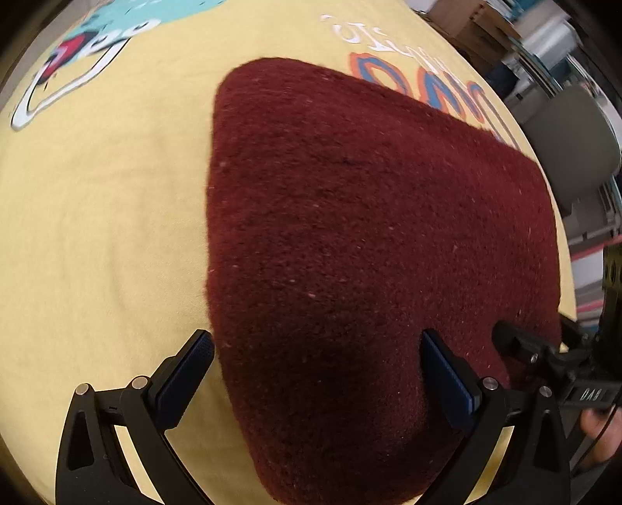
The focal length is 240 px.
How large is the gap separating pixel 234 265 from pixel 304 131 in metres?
0.085

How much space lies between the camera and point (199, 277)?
0.116 meters

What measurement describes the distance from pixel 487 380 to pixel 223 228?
13.3 centimetres

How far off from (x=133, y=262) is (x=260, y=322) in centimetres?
8.3

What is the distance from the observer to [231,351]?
9.9 cm

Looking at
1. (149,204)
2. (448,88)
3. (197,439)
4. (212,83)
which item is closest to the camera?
(197,439)

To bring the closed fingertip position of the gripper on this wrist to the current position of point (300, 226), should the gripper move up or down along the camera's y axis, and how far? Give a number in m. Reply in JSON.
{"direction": "up", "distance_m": 0.052}

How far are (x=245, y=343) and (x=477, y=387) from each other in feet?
0.315

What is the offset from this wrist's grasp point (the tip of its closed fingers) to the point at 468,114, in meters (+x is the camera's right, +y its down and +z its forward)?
(0.212, -0.238, 0.100)

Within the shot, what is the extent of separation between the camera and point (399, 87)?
19.7cm

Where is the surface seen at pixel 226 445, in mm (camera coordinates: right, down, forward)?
(-48, 99, 96)

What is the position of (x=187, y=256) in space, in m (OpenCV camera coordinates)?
(-0.068, -0.004, 0.117)

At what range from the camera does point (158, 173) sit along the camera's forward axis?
12.0cm

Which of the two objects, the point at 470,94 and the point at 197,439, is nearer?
the point at 197,439

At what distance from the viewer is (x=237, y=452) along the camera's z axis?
0.096 metres

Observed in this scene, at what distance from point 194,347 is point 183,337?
25mm

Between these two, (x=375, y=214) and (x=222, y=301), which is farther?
(x=375, y=214)

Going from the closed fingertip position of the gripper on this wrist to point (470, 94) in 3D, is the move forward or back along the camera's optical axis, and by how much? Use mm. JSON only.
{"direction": "forward", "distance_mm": 141}

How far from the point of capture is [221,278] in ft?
0.350

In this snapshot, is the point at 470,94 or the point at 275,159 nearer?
the point at 275,159

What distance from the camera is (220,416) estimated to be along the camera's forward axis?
10.0 centimetres

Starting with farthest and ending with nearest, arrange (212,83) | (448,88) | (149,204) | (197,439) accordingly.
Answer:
(448,88)
(212,83)
(149,204)
(197,439)

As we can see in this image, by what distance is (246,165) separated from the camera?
0.386 feet

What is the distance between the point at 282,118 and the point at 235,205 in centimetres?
6.2

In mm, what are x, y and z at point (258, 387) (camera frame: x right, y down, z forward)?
(-25, 56, 95)

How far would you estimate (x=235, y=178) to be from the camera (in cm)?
11.7

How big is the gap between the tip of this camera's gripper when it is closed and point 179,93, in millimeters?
198
